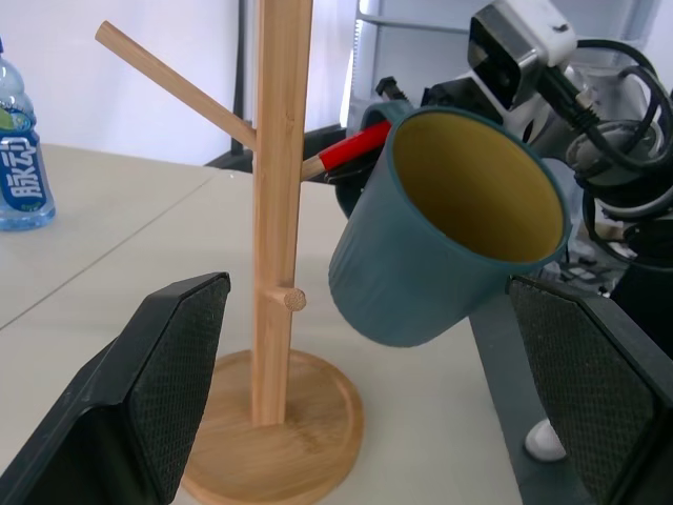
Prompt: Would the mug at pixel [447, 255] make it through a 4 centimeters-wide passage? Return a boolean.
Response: false

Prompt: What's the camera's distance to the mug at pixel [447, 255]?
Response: 15.0 centimeters

